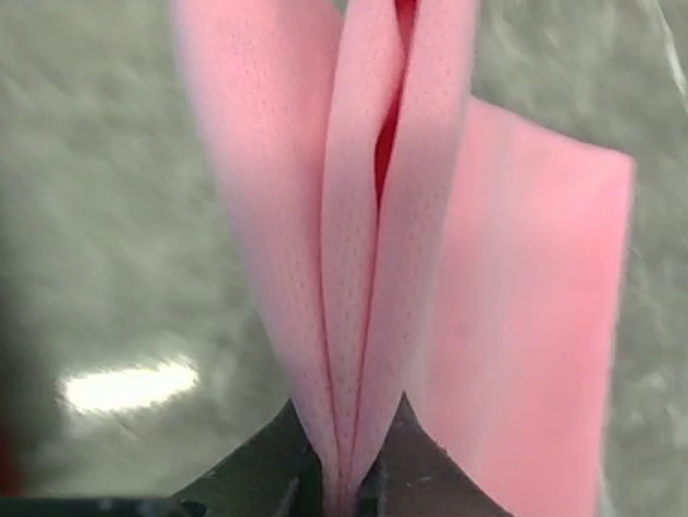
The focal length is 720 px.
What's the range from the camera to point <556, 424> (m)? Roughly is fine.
0.28 metres
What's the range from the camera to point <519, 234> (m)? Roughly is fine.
0.29 metres
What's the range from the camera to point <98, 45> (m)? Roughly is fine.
0.28 metres
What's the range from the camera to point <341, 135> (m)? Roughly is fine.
0.10 metres
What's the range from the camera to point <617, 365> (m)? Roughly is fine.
0.30 metres
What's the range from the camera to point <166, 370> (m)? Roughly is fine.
0.27 metres
